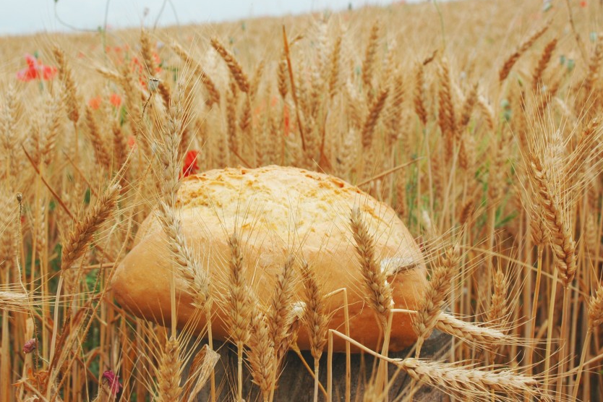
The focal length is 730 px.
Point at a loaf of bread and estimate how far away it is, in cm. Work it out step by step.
Location: (268, 246)
Edges: (136, 241), (420, 254)
Size in pixels = √((420 - 136)² + (254 - 241)²) = 284 px
Physical size ≈ 26.2 cm
Distance = focal length · physical size / size in pixels = 730 · 26.2 / 284 = 67.3 cm
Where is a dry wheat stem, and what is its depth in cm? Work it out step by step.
Location: (371, 268)
Edges: (354, 209), (385, 329)
Size in pixels = √((385 - 354)² + (329 - 209)²) = 124 px
Physical size ≈ 8.9 cm
Distance = focal length · physical size / size in pixels = 730 · 8.9 / 124 = 52.4 cm
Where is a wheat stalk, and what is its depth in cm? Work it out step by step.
Location: (89, 227)
Edges: (61, 270), (118, 184)
Size in pixels = √((118 - 61)² + (270 - 184)²) = 103 px
Physical size ≈ 7.9 cm
Distance = focal length · physical size / size in pixels = 730 · 7.9 / 103 = 56.0 cm
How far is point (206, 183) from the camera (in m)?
0.757
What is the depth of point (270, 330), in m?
0.521
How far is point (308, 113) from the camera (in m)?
0.922
